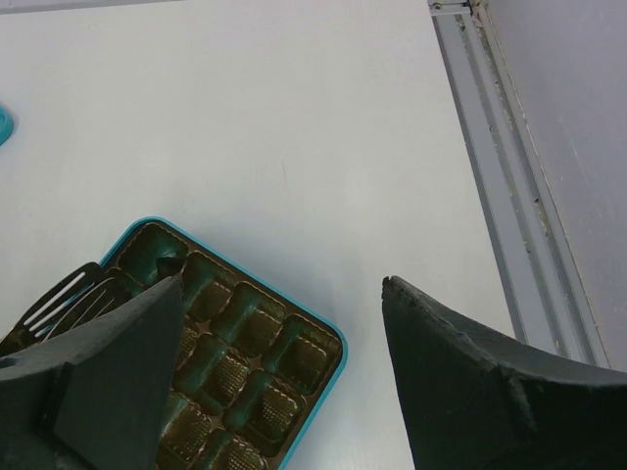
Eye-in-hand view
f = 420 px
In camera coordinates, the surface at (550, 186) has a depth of 17 inches.
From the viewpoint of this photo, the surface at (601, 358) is 14 inches away.
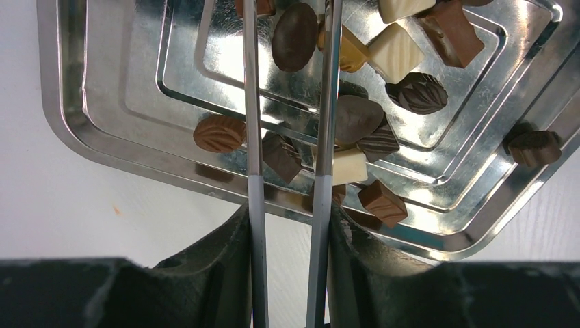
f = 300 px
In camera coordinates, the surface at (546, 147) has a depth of 7 inches.
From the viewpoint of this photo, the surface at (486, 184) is 9 inches away.
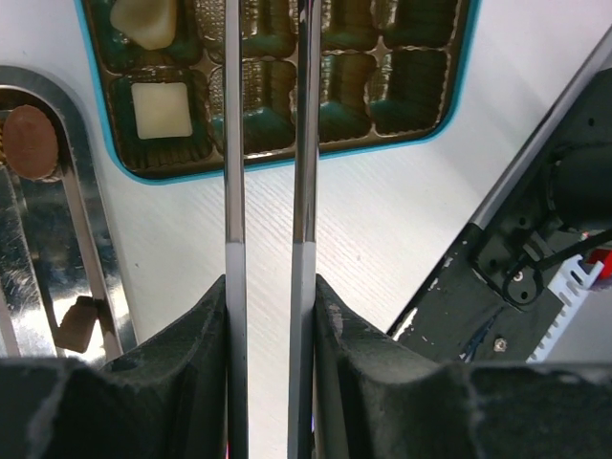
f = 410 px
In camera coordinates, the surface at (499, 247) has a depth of 12 inches.
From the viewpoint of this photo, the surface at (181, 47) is 8 inches away.
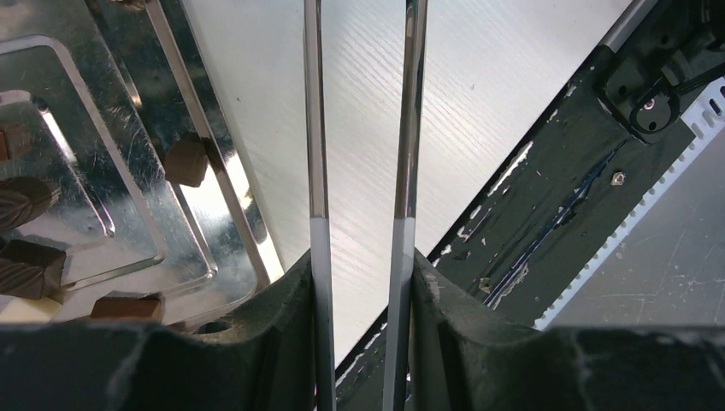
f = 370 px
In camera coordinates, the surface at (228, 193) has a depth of 9 inches.
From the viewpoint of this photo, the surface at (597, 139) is 10 inches away.
